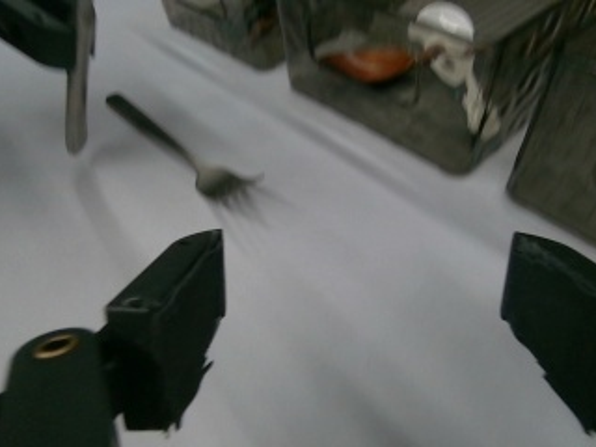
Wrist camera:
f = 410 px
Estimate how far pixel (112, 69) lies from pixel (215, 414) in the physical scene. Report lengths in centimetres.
About 30.9 cm.

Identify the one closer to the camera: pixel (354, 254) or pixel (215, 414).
Pixel (215, 414), I think.

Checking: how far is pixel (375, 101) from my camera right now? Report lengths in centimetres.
It's about 23.0 cm away.

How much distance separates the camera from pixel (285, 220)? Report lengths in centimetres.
Roughly 21.3 cm.

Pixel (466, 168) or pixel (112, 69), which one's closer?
Closer: pixel (466, 168)

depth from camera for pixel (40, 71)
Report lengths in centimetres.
The depth is 36.2 cm.

